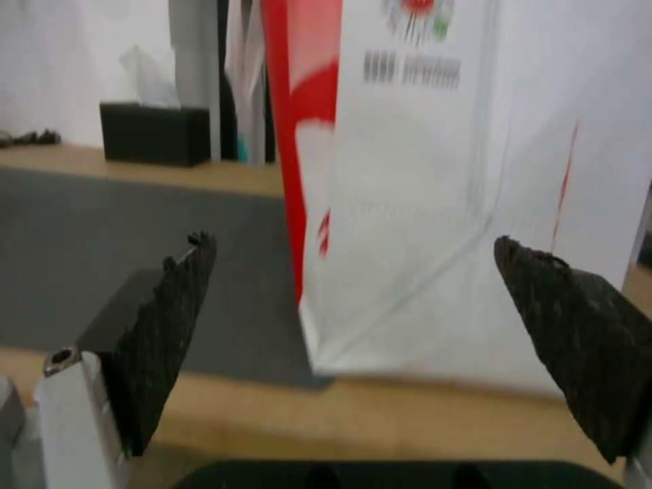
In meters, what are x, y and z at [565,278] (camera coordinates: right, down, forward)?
(0.068, 0.007, 0.093)

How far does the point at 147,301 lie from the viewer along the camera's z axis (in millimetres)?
86

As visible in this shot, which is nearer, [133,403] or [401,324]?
[133,403]

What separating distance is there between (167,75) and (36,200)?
1.134 feet

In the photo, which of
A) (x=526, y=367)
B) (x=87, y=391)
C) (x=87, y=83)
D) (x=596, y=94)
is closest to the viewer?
(x=87, y=391)

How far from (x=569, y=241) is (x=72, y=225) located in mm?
564

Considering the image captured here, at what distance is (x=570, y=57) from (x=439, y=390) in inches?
7.09

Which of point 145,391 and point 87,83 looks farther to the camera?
point 87,83

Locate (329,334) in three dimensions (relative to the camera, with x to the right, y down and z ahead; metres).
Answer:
(0.002, 0.049, 0.239)

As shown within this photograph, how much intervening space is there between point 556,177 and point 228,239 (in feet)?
1.24

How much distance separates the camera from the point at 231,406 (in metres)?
0.23

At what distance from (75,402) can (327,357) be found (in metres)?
0.19

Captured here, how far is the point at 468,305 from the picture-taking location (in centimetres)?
21.6

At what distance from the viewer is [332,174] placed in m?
0.21

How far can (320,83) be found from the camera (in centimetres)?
20.8

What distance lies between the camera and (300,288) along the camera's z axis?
254mm

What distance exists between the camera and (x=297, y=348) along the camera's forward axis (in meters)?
0.28

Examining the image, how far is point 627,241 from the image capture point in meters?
0.20

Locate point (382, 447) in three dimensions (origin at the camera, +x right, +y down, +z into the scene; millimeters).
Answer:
(35, 97, 209)

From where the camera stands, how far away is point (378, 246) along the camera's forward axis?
0.712 ft

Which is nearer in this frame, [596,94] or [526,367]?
[596,94]

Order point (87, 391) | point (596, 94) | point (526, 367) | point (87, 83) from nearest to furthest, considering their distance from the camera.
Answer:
point (87, 391) < point (596, 94) < point (526, 367) < point (87, 83)

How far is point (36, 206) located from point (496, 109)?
61.9cm
